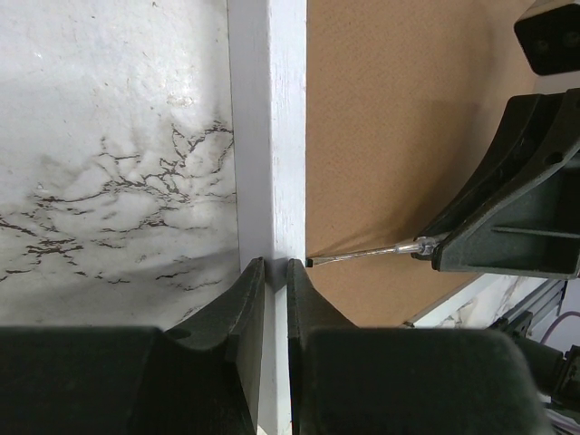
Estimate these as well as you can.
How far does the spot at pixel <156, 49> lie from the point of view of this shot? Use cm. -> 12.1 cm
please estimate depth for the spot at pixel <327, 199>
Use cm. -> 17.1 cm
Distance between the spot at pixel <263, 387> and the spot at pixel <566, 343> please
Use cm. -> 78.9 cm
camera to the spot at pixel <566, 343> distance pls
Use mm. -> 698 mm
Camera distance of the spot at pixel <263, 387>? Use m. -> 0.165 m
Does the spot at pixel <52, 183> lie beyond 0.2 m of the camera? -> no
